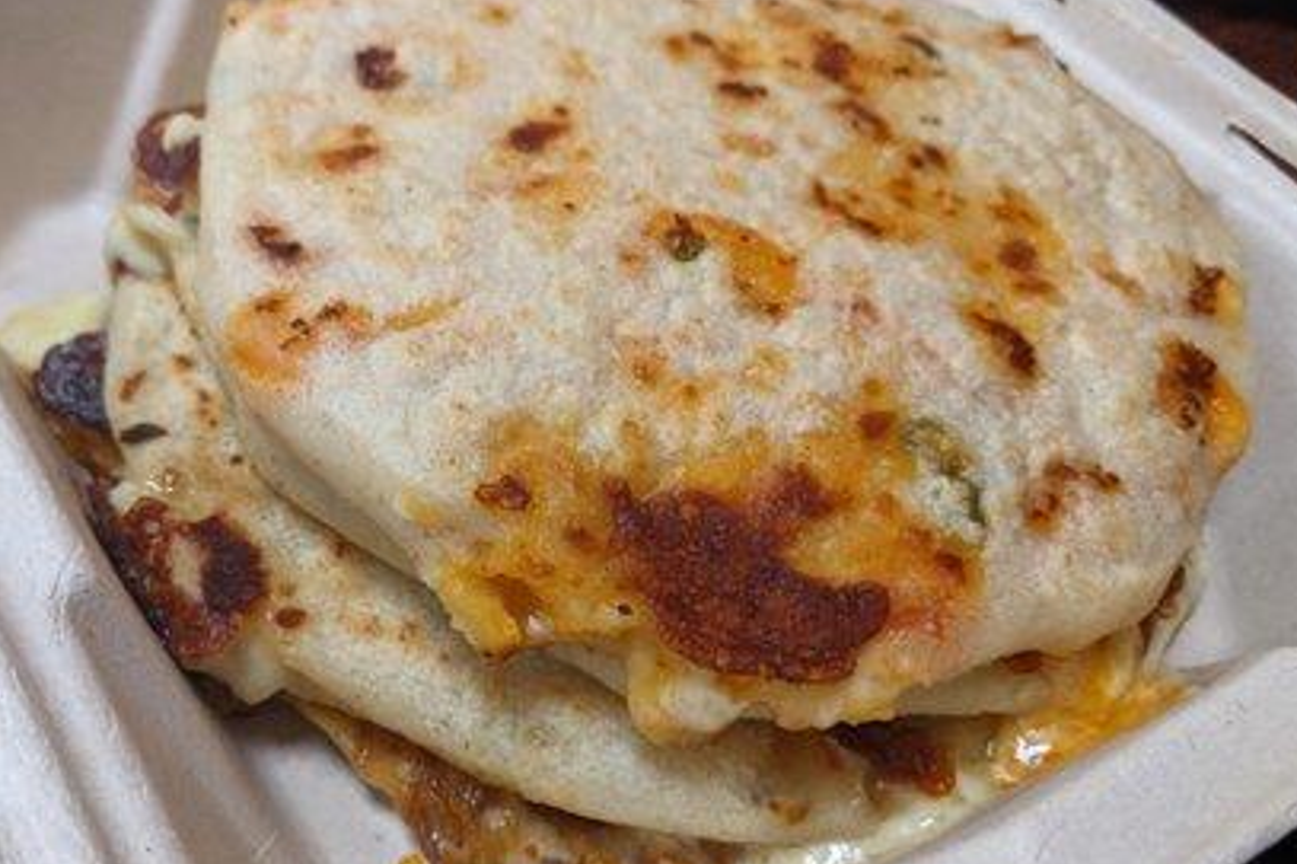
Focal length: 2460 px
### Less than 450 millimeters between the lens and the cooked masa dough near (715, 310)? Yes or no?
yes

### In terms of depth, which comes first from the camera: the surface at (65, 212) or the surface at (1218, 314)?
the surface at (1218, 314)

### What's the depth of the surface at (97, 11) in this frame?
approx. 357 millimeters

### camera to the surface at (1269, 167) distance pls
approx. 341 millimeters

